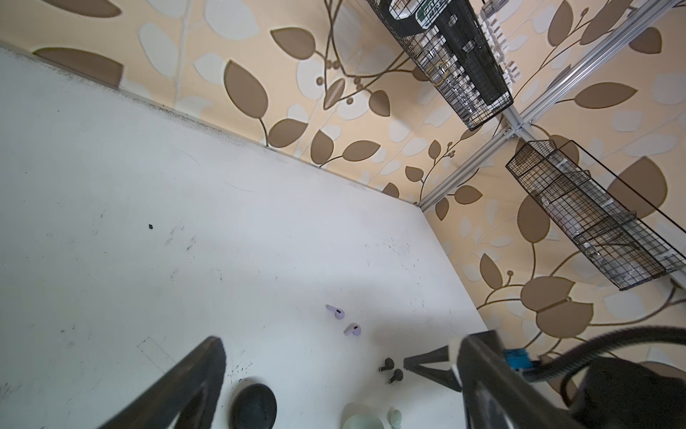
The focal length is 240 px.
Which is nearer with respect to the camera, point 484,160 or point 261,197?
point 261,197

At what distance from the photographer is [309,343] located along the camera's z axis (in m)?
0.348

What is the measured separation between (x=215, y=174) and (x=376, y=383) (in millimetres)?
424

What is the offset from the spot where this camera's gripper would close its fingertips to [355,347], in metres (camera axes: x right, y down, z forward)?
(0.022, 0.154, 0.299)

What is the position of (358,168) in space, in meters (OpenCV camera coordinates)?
(0.050, -0.134, 0.750)

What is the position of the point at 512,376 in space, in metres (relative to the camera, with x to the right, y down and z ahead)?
(0.050, 0.045, 0.070)

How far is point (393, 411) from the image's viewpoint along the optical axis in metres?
0.368

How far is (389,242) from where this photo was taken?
659mm

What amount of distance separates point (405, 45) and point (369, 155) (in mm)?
366

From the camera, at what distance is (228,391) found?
26.1 cm

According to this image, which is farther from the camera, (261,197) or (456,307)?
(456,307)

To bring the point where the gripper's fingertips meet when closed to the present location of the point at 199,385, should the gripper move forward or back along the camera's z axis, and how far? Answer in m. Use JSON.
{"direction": "back", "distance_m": 0.018}

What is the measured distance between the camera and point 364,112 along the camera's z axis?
610 millimetres

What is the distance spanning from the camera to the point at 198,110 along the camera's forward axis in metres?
0.493

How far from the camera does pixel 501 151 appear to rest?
0.838 m

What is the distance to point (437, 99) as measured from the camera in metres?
0.647

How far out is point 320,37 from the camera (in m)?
0.460

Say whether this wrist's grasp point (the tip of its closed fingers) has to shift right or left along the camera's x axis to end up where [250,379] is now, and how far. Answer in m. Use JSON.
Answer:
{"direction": "left", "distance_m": 0.107}

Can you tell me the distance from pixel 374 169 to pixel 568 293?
0.626 meters

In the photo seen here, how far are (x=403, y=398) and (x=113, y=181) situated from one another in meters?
0.522

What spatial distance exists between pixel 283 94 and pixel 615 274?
0.809 m

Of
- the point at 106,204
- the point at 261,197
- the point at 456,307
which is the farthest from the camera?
the point at 456,307

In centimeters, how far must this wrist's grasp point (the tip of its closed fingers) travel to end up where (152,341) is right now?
25.9

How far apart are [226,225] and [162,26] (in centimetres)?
31.8

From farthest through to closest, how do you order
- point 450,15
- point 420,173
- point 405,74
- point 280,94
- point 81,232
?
1. point 420,173
2. point 405,74
3. point 280,94
4. point 450,15
5. point 81,232

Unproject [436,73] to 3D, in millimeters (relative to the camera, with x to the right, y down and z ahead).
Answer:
(159, -221, 403)

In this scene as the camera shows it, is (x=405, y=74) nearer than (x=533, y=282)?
Yes
